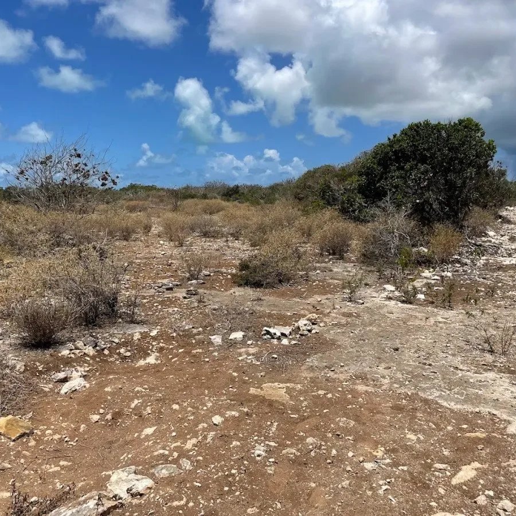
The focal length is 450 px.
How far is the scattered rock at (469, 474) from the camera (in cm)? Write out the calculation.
Endpoints: (476, 461), (457, 484)
Real size ≈ 19.2 cm
Size in pixels = sqrt((476 - 457)^2 + (484 - 461)^2) = 30 px
Depth = focal length * real size / size in pixels = 450 * 19.2 / 30 = 288.0 cm
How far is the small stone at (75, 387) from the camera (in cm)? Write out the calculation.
Endpoints: (59, 391), (87, 384)
Real size ≈ 26.3 cm
Size in pixels = sqrt((87 - 59)^2 + (391 - 384)^2) = 29 px
Depth = focal length * real size / size in pixels = 450 * 26.3 / 29 = 408.1 cm
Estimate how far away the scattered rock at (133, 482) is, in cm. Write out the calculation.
Endpoints: (106, 491), (149, 477)
Real size ≈ 28.0 cm
Size in pixels = sqrt((149 - 106)^2 + (491 - 477)^2) = 45 px
Depth = focal length * real size / size in pixels = 450 * 28.0 / 45 = 280.0 cm
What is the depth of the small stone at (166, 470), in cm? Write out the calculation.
Endpoints: (153, 472), (180, 469)
Real size ≈ 17.9 cm
Size in pixels = sqrt((180 - 153)^2 + (472 - 469)^2) = 27 px
Depth = focal length * real size / size in pixels = 450 * 17.9 / 27 = 298.3 cm
